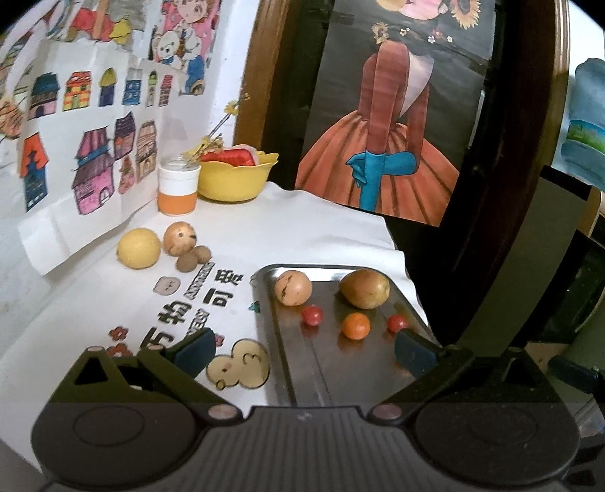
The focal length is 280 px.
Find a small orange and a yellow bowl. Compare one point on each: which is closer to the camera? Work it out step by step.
Small orange: pixel (356, 325), depth ~ 31.1 cm
Yellow bowl: pixel (221, 181), depth ~ 54.1 cm
Compare the depths: 31.1 < 54.1
Answer: small orange
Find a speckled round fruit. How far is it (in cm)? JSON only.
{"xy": [139, 248], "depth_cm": 32.2}
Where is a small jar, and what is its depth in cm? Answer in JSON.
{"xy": [179, 175], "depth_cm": 45.8}
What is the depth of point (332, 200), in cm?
101.1
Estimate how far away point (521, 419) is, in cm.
4.2
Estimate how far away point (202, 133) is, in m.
0.629
